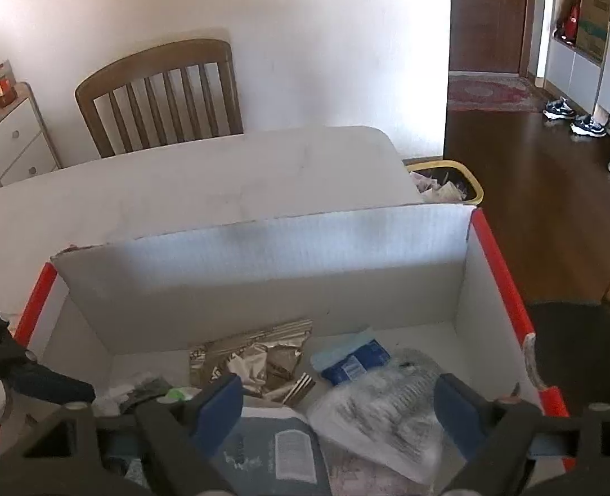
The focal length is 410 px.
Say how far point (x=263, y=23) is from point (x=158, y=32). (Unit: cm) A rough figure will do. approx 28 cm
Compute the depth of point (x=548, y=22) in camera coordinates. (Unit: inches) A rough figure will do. Estimated at 81 in.
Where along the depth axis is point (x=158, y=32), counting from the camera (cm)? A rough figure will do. About 91 cm.
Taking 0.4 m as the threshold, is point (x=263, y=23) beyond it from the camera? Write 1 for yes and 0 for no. 1
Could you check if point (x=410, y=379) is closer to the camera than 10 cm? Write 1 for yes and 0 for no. 0
